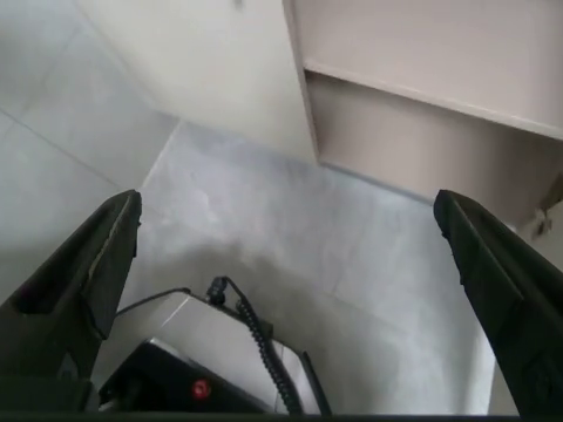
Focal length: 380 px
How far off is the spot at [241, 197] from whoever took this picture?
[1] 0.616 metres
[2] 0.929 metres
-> [2] 0.929 metres
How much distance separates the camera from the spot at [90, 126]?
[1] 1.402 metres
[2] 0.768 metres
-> [2] 0.768 metres
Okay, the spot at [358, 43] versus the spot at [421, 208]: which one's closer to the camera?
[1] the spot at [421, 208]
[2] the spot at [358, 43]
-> [2] the spot at [358, 43]
